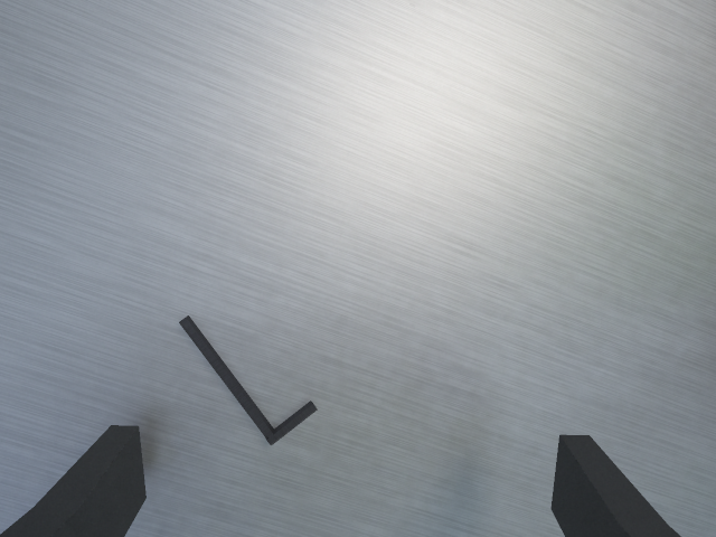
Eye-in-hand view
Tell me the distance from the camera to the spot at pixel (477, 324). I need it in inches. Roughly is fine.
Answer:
6
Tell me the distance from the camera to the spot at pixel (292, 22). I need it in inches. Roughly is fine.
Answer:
6
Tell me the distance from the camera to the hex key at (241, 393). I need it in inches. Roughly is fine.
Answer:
6
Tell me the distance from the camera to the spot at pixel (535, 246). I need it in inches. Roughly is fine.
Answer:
7
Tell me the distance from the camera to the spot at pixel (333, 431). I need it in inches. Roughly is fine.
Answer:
6
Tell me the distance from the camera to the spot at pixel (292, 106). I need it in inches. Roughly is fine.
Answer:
6
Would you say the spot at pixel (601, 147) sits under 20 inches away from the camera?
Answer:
Yep.
